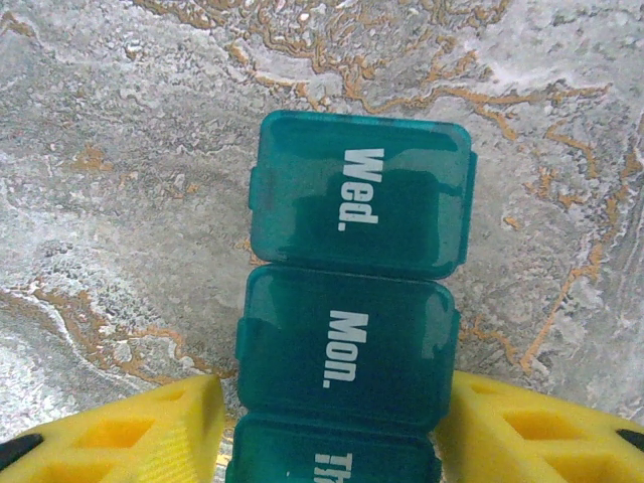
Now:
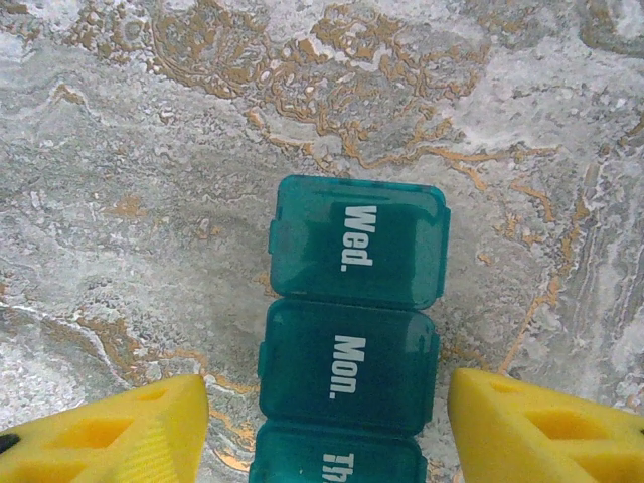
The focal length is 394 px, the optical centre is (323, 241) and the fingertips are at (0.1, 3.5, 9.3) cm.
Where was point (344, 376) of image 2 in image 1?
[341, 360]
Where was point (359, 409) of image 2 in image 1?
[359, 400]
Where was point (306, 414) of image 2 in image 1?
[294, 405]
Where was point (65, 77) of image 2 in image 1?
[12, 4]
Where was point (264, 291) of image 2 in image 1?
[249, 259]
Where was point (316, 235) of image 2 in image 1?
[307, 186]
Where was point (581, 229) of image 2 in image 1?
[631, 188]
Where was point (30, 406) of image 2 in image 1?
out of view
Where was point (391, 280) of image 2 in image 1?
[401, 242]
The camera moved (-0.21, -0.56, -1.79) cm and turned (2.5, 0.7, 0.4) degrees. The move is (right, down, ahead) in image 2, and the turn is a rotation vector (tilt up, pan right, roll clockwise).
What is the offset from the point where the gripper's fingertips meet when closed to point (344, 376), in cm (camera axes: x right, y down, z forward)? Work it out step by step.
In image 1: (341, 360)
Lens distortion: small
Corrected for the turn = (341, 360) rotated by (-2.5, -0.7, -0.4) degrees = (337, 379)
Parallax in x = 337 - 344 = -7 px, too small to triangulate
Depth by eye ≈ 9.2 cm
Right of the camera = (x - centre x) * depth / focal length = (344 - 323) * 9.2 / 394 = 0.5 cm
Down from the camera = (y - centre y) * depth / focal length = (376 - 241) * 9.2 / 394 = 3.2 cm
Offset = (right, down, depth) - fingertips = (0.5, 3.2, 9.2) - (0.1, 3.5, 9.3) = (0.4, -0.3, -0.1) cm
Would closing now pinch that exact spot? yes
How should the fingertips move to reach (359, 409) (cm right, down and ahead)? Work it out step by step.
In image 1: (359, 400)
Lens distortion: small
Corrected for the turn = (359, 400) rotated by (-2.5, -0.7, -0.4) degrees = (356, 420)
Parallax in y = 420 - 409 = 11 px
Pixels from centre = 420 - 241 = 179 px
Depth = (focal length * move down - pixels from centre * move ahead) / parallax = (394 * (-0.56) - 179 * (-1.79)) / 11 = (-220.64 - (-320.41)) / 11 = 99.77 / 11 = 9.1 cm
Right of the camera = (x - centre x) * depth / focal length = (359 - 323) * 9.1 / 394 = 0.8 cm
Down from the camera = (y - centre y) * depth / focal length = (409 - 241) * 9.1 / 394 = 3.9 cm
Offset = (right, down, depth) - fingertips = (0.8, 3.9, 9.1) - (0.1, 3.5, 9.3) = (0.7, 0.4, -0.2) cm
Would closing now pinch that exact spot? yes
